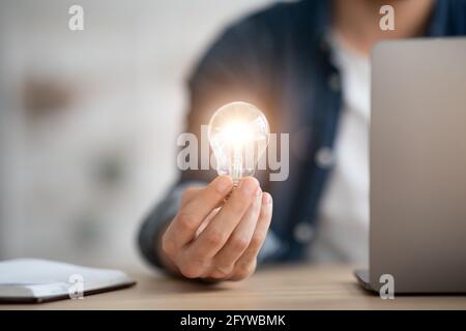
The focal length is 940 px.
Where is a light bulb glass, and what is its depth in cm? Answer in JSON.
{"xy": [238, 139], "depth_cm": 91.8}
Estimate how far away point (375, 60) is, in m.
0.849
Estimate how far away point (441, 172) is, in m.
0.841
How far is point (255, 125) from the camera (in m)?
0.907
